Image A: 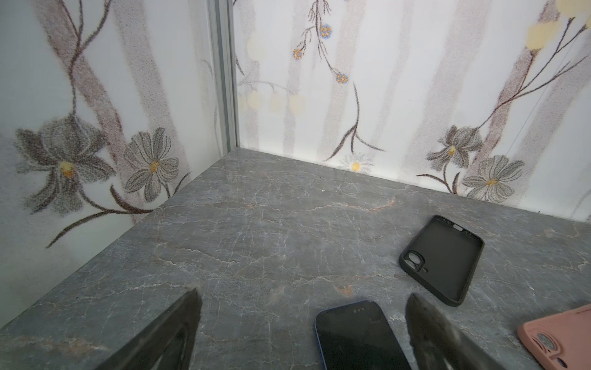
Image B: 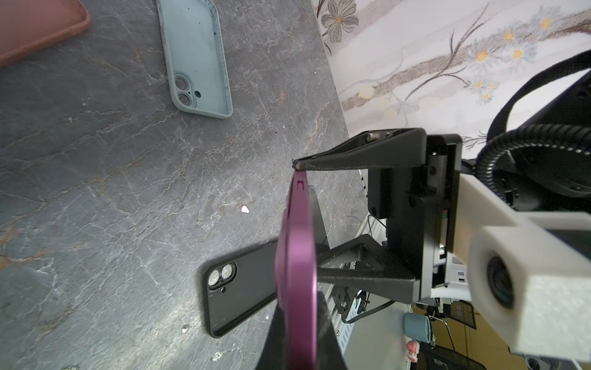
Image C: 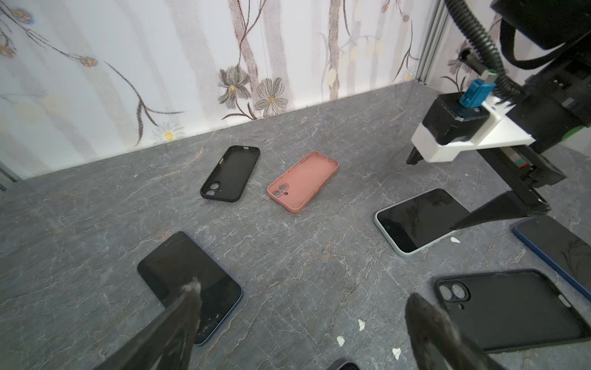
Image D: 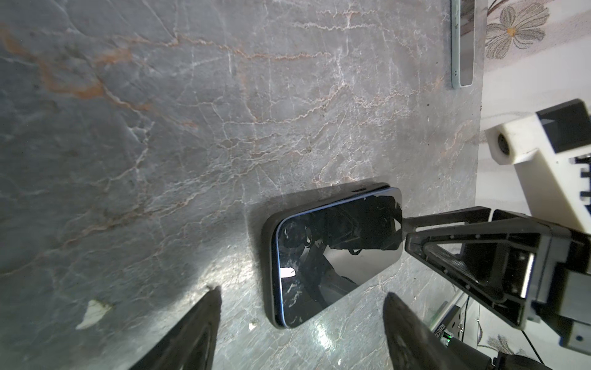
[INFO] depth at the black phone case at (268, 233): 12.7 cm
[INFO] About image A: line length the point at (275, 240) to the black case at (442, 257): 22.9 cm
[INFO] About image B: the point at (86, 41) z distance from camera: 18.0 cm
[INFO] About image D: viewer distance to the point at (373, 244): 18.7 cm
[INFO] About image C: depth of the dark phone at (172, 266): 28.2 cm
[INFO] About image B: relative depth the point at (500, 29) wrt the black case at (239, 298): 18.6 cm
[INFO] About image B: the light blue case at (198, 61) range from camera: 25.8 cm
